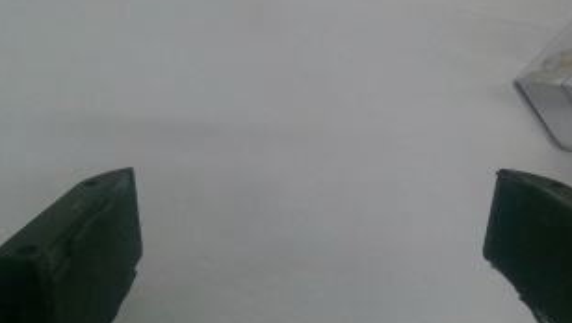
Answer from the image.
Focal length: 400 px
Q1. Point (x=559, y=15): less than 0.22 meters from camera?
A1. no

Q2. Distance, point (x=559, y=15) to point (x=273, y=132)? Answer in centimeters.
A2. 33.4 centimeters

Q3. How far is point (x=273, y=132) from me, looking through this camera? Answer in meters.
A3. 0.169 meters

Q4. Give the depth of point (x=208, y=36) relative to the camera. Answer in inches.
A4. 7.7 inches

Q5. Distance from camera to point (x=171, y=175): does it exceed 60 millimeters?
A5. yes

